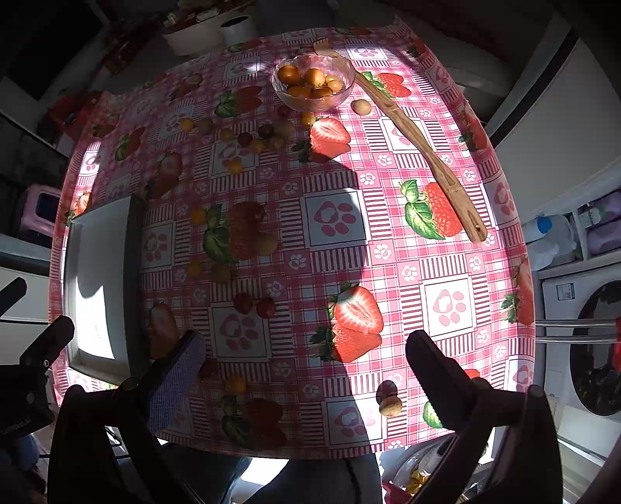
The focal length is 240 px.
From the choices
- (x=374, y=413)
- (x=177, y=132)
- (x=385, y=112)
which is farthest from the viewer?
(x=177, y=132)

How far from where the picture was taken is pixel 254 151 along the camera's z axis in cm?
29.2

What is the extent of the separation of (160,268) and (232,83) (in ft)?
1.160

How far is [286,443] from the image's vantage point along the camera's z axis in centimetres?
23.1

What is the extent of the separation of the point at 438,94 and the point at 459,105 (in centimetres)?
4.7

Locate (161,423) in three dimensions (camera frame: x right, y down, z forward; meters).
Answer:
(-0.053, 0.058, 0.062)

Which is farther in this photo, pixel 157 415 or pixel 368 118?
pixel 368 118

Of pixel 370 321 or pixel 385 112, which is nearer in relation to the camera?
pixel 370 321

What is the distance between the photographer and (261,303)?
0.253 meters

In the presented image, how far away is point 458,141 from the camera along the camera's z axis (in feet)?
0.863

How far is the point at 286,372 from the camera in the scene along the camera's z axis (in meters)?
0.249

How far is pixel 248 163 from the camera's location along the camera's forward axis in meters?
0.297

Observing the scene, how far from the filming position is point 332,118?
0.297 meters

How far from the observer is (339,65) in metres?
0.275

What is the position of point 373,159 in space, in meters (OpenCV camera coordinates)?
(0.089, -0.137, 0.280)

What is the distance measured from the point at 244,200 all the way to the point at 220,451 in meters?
0.338

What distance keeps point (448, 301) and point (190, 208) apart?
13.83 inches

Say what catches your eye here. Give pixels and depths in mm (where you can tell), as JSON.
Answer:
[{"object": "longan", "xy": [390, 405], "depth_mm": 212}, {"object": "washing machine", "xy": [582, 349]}, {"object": "long wooden fork", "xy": [419, 144], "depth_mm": 268}]
